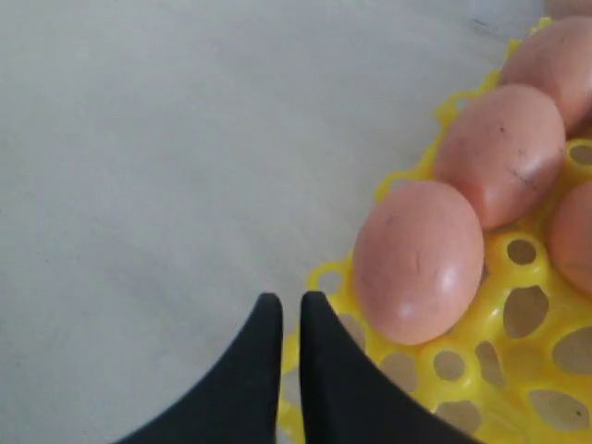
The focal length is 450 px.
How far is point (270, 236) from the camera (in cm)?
23.9
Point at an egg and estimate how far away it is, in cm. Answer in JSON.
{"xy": [418, 262], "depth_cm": 14.4}
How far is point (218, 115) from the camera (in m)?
0.28
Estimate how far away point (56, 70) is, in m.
0.33
